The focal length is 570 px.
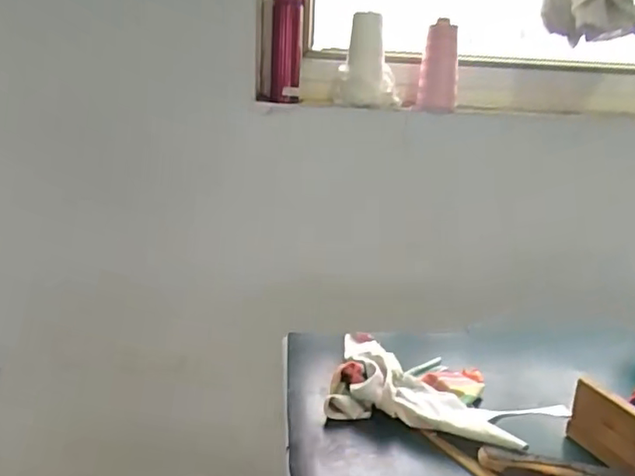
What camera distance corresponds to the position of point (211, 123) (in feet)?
4.146

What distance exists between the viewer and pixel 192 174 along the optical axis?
1488 mm

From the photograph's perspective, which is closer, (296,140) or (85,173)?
(296,140)

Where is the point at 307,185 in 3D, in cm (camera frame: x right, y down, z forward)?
(-2.7, -14.2, 152.2)

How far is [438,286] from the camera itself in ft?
4.866

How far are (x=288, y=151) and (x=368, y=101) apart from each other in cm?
36.3

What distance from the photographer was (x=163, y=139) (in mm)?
1406

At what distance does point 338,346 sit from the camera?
0.711 meters

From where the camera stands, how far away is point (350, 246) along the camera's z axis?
1.732 meters

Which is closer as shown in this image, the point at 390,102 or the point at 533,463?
the point at 533,463

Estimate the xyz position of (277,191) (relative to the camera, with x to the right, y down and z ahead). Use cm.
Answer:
(-11.0, -12.7, 154.8)

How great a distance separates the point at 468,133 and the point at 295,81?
1.368ft

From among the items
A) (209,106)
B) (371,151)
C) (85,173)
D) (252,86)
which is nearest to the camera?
(252,86)

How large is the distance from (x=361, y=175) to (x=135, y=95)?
22.54 inches

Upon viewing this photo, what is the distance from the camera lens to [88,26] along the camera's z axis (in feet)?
3.398

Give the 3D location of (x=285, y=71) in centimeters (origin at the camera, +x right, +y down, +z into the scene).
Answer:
(-5.8, -30.6, 104.2)

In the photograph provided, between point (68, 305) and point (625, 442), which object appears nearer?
point (625, 442)

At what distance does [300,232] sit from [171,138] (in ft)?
1.620

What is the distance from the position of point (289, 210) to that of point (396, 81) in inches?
23.03

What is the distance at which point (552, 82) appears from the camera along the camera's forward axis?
1.204m

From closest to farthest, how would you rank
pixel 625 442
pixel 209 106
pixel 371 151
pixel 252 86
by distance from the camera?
pixel 625 442 < pixel 252 86 < pixel 209 106 < pixel 371 151

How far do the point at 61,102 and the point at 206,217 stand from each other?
524mm

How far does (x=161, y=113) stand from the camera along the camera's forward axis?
1313mm
